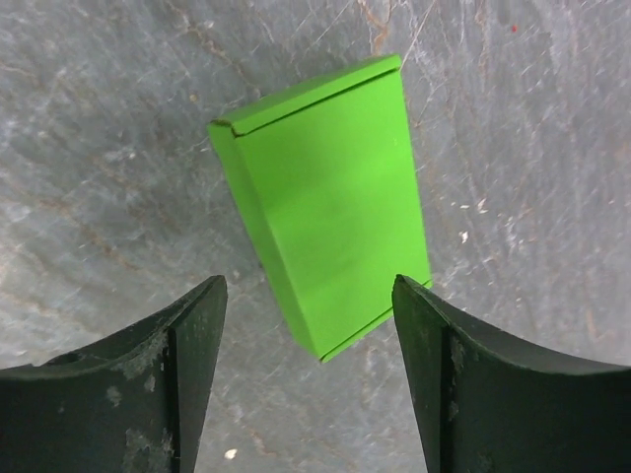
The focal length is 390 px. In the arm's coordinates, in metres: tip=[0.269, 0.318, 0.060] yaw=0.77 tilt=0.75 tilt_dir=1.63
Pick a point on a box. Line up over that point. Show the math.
Box: at (330, 197)
Going straight down, the gripper lands at: (284, 267)
Error right in the picture ≈ 0.022 m
Error up in the picture ≈ 0.027 m
Picture right, in the arm's axes = (cos(yaw), sin(yaw)) = (cos(0.77), sin(0.77)) = (0.718, 0.696)
Picture up, in the arm's axes = (-sin(yaw), cos(yaw)) = (-0.696, 0.718)
Move = error right * picture right + error up * picture up = 0.022 * (0.718, 0.696) + 0.027 * (-0.696, 0.718) = (-0.003, 0.035) m
Goal = tip + move = (0.269, 0.318) + (-0.003, 0.035) = (0.266, 0.353) m
Length of the move = sqrt((-0.003)^2 + 0.035^2) = 0.035 m
Lined up before moving (within 0.02 m)? 0.035 >= 0.02, so no
